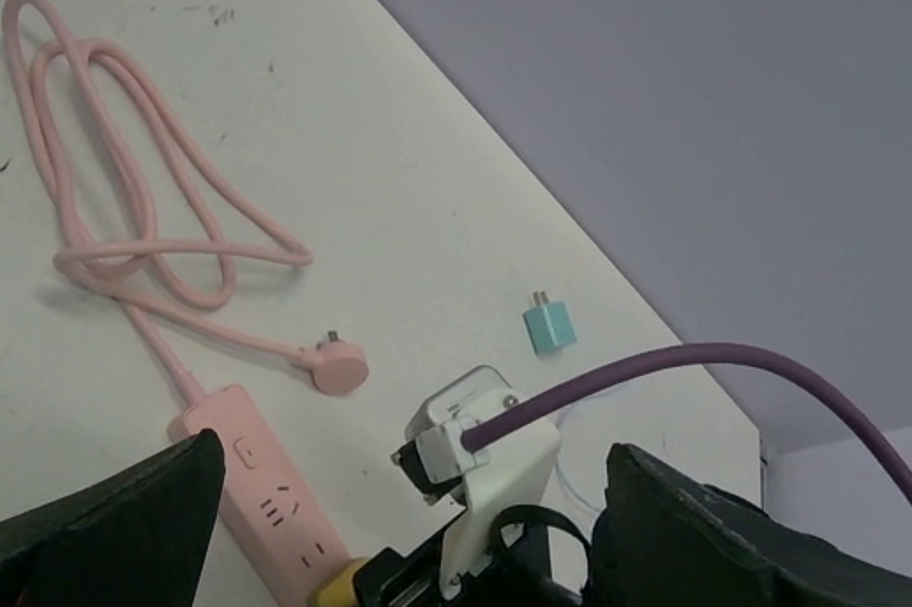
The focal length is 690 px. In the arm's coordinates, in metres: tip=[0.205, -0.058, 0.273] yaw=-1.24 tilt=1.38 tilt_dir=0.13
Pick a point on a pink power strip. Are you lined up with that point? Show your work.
Pink power strip: at (279, 526)
Where the gripper would land, going straight down: (30, 567)
Offset right in the picture ≈ 0.115 m
Offset up in the picture ≈ 0.032 m
Picture right, in the arm's axes = (cos(yaw), sin(yaw)) = (cos(-1.24), sin(-1.24)) = (0.325, -0.946)
Picture up, in the arm's axes = (-sin(yaw), cos(yaw)) = (0.946, 0.325)
Move = offset right × picture right + offset up × picture up = 0.115 × (0.325, -0.946) + 0.032 × (0.946, 0.325) = (0.068, -0.098) m
New position = tip + move = (0.205, -0.058) + (0.068, -0.098) = (0.273, -0.156) m
Distance to move = √(0.068² + (-0.098)²) = 0.119 m
Lined up (within 0.02 m)? 0.119 ≥ 0.02, so no
